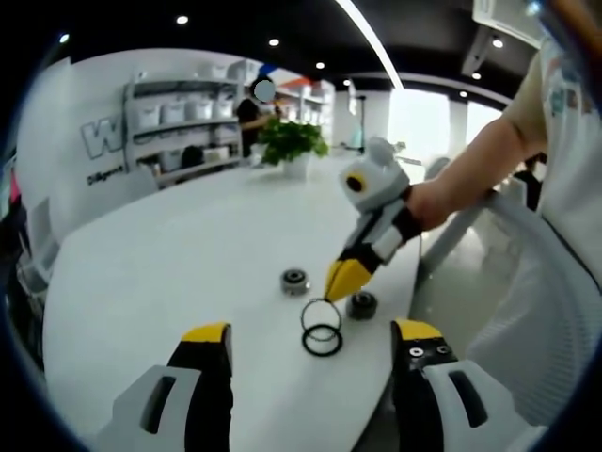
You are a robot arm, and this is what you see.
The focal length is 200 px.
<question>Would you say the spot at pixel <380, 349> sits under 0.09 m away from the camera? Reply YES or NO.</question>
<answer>NO</answer>
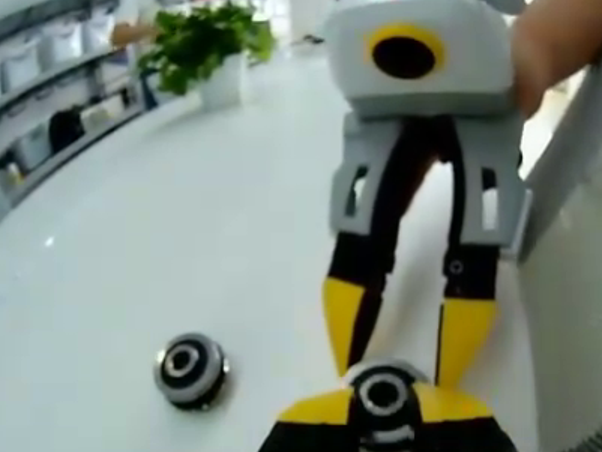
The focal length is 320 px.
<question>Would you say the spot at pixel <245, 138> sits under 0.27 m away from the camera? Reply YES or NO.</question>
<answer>NO</answer>
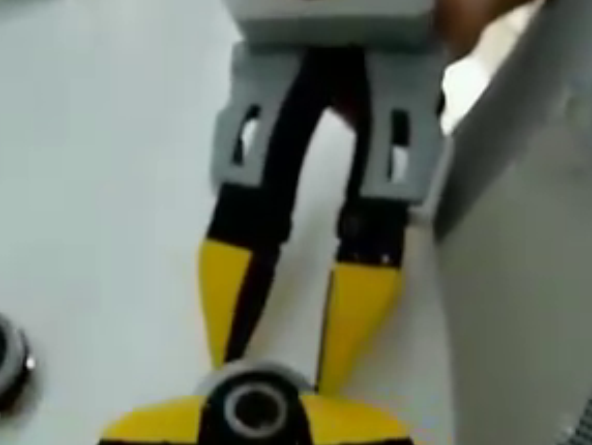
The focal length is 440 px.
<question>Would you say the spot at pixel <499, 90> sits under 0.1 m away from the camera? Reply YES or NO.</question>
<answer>NO</answer>
